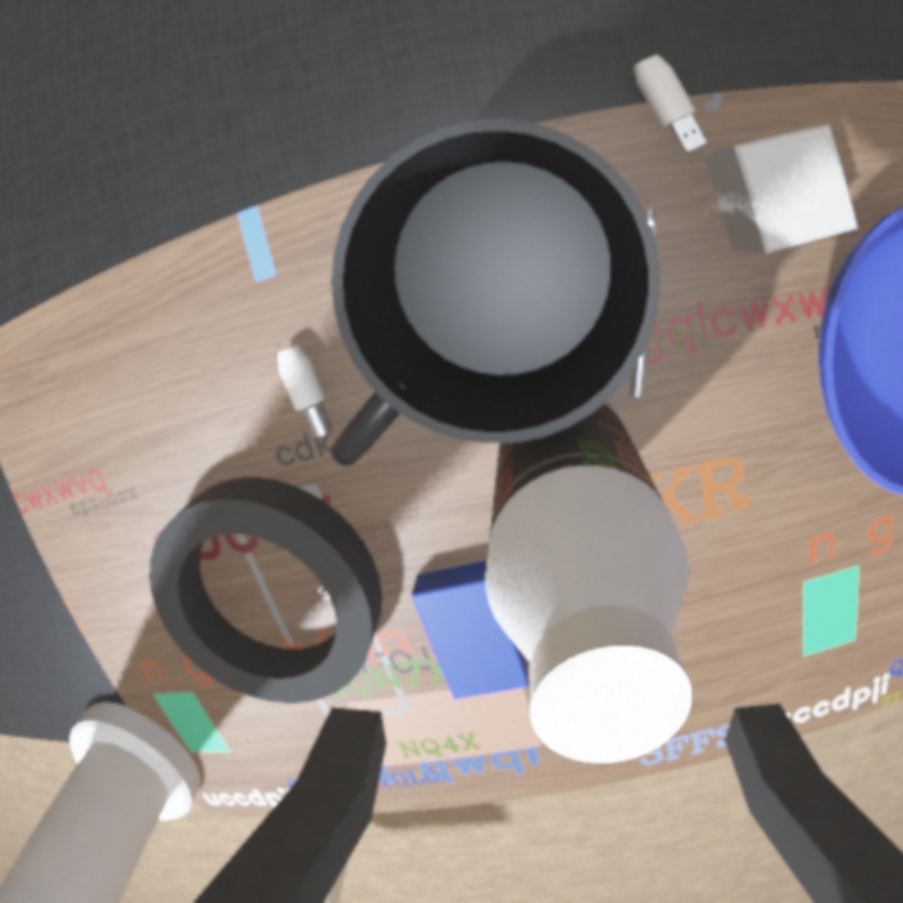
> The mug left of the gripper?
yep
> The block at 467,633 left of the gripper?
yep
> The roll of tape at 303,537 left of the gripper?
yep
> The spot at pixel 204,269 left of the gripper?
yep
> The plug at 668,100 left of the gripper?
nope
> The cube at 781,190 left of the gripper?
nope
